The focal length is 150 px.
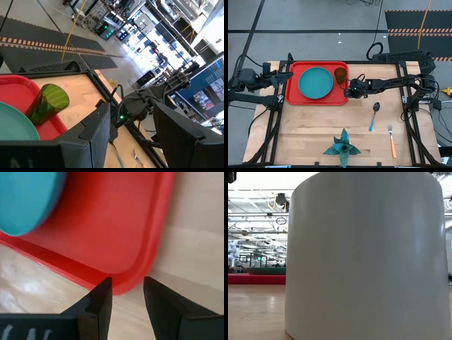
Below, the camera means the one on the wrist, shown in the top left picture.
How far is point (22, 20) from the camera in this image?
2.171m

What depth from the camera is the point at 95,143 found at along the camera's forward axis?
66 millimetres

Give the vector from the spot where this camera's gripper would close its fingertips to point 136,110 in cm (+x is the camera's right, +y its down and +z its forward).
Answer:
(5.4, 5.4, 31.2)

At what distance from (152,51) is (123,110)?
492.5 centimetres

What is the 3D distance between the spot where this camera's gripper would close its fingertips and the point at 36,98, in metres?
0.385

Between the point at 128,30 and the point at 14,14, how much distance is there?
147.21 inches

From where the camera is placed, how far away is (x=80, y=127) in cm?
7.1

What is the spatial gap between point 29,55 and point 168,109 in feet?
6.663

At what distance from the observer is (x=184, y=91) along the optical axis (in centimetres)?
110.8

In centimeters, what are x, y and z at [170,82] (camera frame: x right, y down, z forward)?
(21.8, -0.6, 55.6)

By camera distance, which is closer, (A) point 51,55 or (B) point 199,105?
(B) point 199,105

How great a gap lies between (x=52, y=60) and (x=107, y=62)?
1.659 m

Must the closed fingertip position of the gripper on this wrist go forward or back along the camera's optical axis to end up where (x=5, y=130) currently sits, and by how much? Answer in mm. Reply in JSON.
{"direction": "forward", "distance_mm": 267}

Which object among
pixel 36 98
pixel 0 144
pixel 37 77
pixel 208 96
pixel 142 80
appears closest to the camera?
pixel 0 144

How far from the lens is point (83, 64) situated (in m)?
2.680

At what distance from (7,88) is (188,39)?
5161 mm

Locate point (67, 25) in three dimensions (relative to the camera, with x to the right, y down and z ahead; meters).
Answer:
(-0.920, -1.190, 3.134)

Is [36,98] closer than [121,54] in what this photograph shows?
Yes

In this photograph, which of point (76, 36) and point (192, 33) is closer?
point (76, 36)

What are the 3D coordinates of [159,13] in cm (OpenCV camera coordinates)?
(154.6, -229.0, 485.1)

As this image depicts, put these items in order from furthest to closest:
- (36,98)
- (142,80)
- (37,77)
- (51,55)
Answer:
1. (142,80)
2. (51,55)
3. (37,77)
4. (36,98)

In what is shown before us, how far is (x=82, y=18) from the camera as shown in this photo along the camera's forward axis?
3.863 metres

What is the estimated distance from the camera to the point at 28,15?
2.363 m

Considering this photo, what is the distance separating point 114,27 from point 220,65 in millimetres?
3885

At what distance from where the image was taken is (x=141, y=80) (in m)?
4.134

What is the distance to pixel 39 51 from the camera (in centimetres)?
200.6

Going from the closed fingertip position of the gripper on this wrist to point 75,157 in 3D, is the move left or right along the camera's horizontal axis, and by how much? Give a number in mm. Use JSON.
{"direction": "left", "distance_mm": 26}
